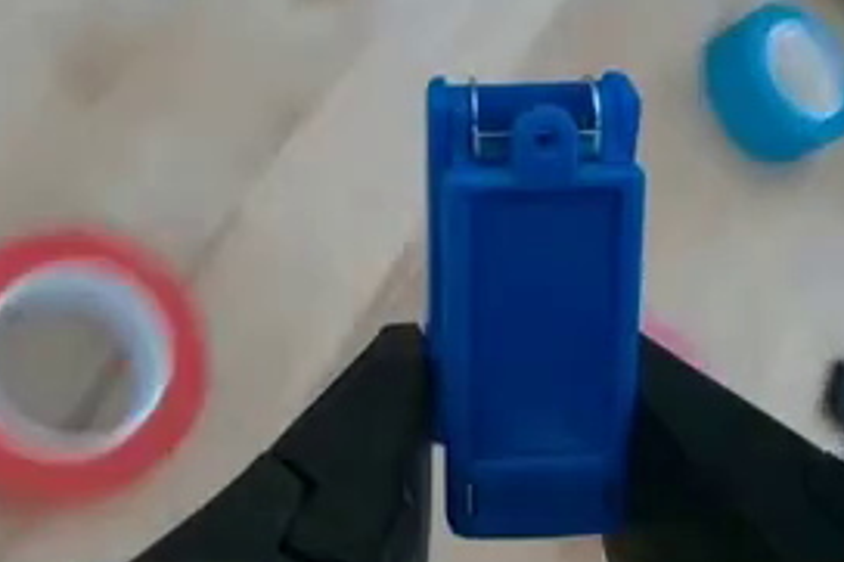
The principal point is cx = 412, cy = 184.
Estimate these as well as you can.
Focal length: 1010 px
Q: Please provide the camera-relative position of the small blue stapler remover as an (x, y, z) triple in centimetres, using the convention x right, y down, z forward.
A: (1.1, 0.0, 8.4)
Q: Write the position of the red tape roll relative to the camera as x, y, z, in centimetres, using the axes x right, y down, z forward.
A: (-7.5, 2.0, 23.0)
